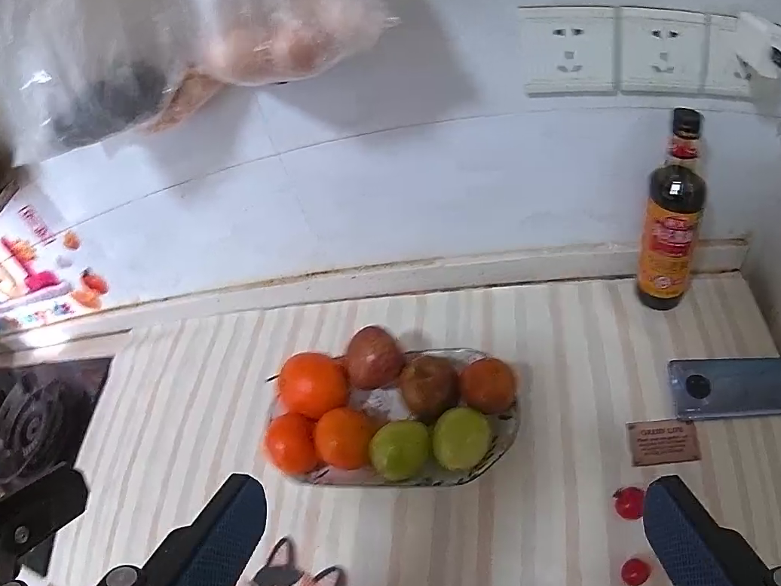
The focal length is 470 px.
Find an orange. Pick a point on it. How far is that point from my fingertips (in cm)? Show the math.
Where the fingertips would meet: at (456, 475), depth ≈ 12.9 cm
Orange: at (311, 383), depth ≈ 45.8 cm
Forward = object depth - fingertip depth = 45.8 - 12.9 = 32.9 cm
Right of the fingertips ≈ -14.4 cm
Down from the fingertips ≈ 0.1 cm
Straight-line distance = √(forward² + right² + down²) = √(32.9² + (-14.4)² + 0.1²) = 35.9 cm
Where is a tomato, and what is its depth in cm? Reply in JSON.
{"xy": [290, 434], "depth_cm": 43.7}
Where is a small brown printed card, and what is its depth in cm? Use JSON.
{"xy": [663, 441], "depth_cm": 43.4}
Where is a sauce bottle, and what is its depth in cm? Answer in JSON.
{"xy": [675, 189], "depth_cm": 40.4}
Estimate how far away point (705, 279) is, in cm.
54.7
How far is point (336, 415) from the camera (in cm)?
44.6
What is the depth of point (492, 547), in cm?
40.5
